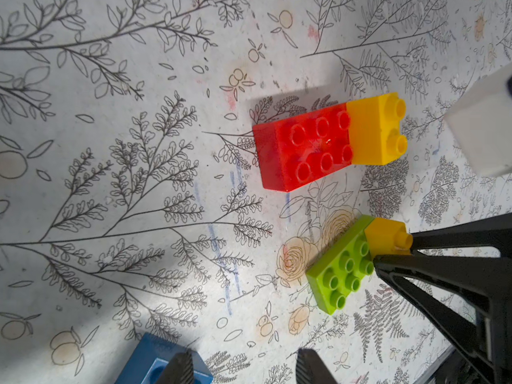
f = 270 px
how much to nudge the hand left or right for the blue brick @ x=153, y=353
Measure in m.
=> 0.036 meters to the left, more or less.
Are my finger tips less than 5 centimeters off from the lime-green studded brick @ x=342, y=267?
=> no
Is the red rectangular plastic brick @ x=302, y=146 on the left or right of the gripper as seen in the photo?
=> Should be right.
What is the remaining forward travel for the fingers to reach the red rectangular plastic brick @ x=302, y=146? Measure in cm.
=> Close to 6.8 centimeters.
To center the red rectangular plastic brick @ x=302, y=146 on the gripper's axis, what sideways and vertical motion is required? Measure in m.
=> It's 0.029 meters to the right and 0.053 meters up.
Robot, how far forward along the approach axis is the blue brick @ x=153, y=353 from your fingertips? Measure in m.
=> 0.012 meters.
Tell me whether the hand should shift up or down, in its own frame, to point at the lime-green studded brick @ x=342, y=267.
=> In the end effector's frame, pointing straight at the lime-green studded brick @ x=342, y=267 requires the gripper to move down.
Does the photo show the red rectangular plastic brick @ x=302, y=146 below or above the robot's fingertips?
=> In the photo, the red rectangular plastic brick @ x=302, y=146 is above the robot's fingertips.
